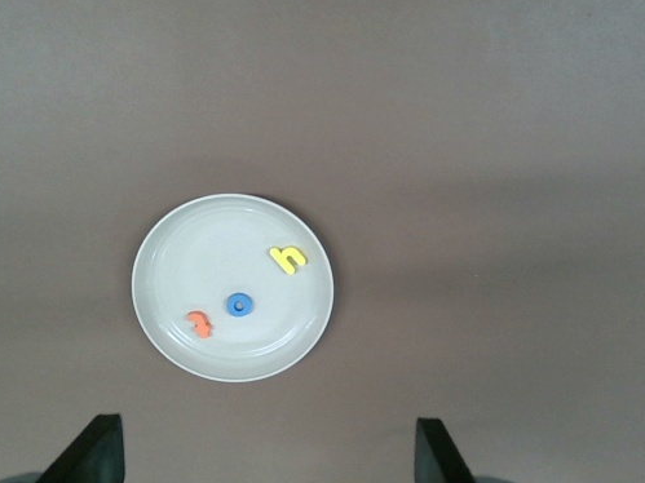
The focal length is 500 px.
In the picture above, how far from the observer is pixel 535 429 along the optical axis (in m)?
0.578

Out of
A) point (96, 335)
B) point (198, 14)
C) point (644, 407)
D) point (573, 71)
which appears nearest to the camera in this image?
point (198, 14)

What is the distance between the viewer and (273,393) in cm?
55.0

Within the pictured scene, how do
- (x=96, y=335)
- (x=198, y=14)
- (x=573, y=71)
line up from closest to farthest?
1. (x=198, y=14)
2. (x=573, y=71)
3. (x=96, y=335)

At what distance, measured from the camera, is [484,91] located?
0.476 m

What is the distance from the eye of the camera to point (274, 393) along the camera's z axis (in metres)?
0.550

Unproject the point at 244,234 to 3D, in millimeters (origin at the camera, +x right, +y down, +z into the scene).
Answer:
(-77, -7, 496)

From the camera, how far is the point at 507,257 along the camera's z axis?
521mm

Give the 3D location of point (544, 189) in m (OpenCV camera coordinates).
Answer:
(0.221, -0.052, 0.504)

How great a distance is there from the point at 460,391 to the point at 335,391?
0.460 ft

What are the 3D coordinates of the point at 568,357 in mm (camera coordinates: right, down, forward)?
(270, 128, 555)

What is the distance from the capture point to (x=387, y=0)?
1.477 feet

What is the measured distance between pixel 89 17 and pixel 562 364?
593mm

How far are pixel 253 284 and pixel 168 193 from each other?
0.125 metres

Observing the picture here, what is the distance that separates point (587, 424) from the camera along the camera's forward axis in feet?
1.901

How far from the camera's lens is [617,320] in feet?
1.793

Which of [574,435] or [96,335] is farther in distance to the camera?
[574,435]

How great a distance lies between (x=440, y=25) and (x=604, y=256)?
290mm

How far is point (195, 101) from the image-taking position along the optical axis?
464 millimetres

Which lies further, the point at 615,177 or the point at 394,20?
the point at 615,177

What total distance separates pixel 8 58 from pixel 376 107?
0.341m

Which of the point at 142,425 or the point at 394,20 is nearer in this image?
the point at 394,20

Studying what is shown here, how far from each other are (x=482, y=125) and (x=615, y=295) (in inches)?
9.36
